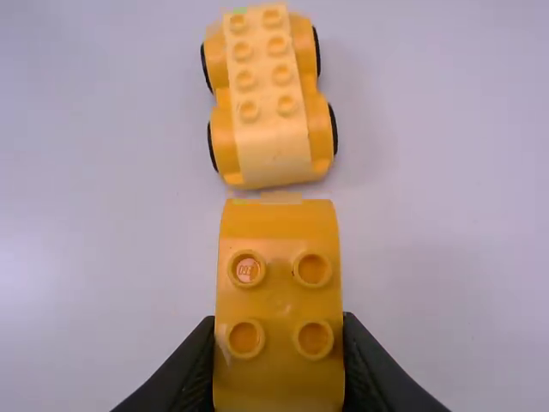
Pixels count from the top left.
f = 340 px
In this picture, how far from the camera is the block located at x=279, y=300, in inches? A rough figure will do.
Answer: approximately 3 in
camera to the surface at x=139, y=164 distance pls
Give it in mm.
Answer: approximately 186 mm
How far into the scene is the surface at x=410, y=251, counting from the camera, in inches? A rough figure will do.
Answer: approximately 6 in
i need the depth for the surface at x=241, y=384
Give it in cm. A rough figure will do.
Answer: approximately 8 cm
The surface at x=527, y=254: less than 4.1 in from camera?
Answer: no
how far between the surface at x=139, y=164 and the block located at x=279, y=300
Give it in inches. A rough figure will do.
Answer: approximately 5 in
